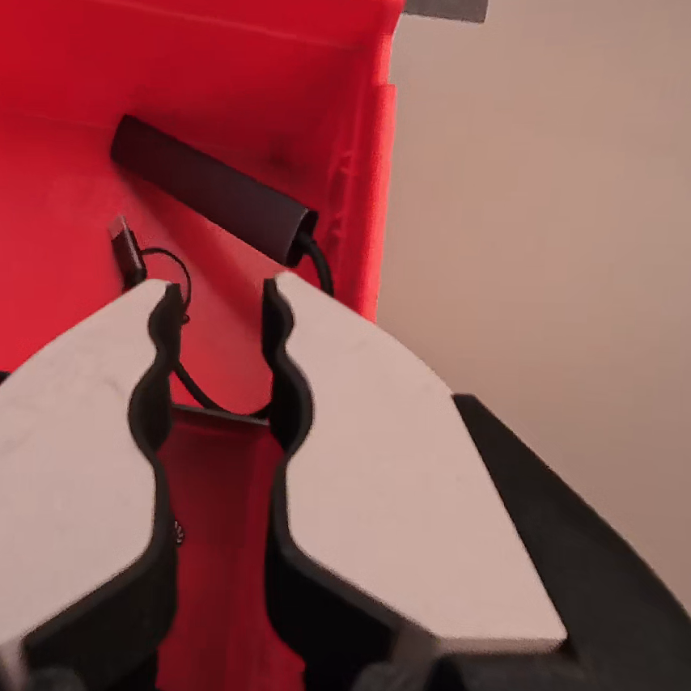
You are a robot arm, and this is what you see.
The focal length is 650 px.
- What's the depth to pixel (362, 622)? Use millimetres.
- 69 mm
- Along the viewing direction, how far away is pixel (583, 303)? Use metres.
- 0.327 m
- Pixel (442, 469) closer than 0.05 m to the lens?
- No
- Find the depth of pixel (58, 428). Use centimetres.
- 8.5 cm
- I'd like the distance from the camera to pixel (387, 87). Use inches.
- 8.1 in
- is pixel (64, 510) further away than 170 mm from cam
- No
